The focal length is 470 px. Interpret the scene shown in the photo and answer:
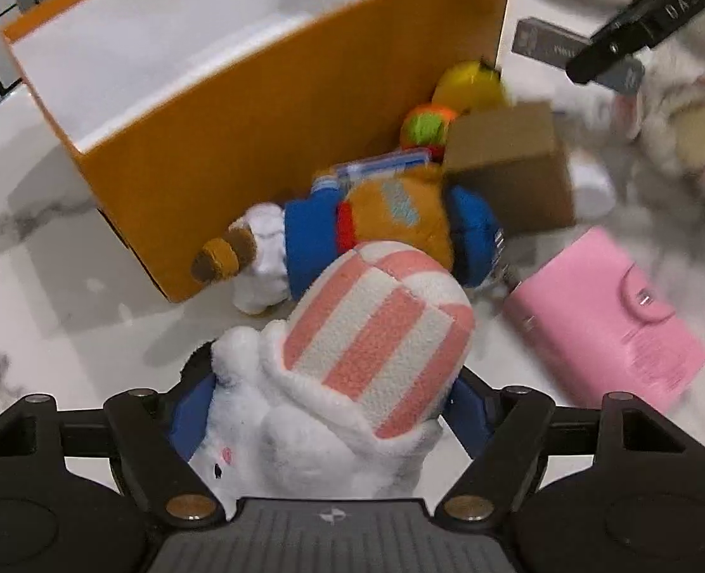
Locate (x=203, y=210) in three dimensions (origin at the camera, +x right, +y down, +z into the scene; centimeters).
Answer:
(-6.8, -3.4, 20.6)

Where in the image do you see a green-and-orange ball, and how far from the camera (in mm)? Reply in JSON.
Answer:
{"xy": [426, 126], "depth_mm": 240}

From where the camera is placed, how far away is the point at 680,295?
23.4 centimetres

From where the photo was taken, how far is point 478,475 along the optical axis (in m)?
0.071

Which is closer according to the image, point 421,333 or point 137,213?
point 421,333

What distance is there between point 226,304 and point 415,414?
14.7 centimetres

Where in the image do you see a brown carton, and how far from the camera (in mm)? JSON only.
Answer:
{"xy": [517, 162], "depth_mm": 200}

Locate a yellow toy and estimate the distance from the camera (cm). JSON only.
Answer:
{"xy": [472, 87], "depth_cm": 25.2}

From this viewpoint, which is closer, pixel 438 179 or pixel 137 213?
pixel 137 213

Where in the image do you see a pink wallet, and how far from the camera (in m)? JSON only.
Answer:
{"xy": [604, 313], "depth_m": 0.205}

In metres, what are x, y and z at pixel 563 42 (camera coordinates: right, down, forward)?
(0.122, -0.136, 0.223)

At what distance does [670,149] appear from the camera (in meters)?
0.232

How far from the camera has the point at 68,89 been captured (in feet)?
0.926

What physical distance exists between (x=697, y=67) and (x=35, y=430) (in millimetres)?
554

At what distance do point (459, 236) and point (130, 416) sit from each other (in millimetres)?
149

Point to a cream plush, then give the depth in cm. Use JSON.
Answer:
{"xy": [692, 129], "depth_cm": 21.5}

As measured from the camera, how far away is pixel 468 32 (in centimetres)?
26.2

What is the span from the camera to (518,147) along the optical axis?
199 mm

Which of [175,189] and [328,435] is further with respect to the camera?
[175,189]

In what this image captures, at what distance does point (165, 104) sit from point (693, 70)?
1.563ft

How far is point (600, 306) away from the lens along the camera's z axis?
20.7 cm

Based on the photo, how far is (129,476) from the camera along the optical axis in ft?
0.229

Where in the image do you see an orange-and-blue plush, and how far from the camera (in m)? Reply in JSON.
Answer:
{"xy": [381, 225], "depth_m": 0.198}
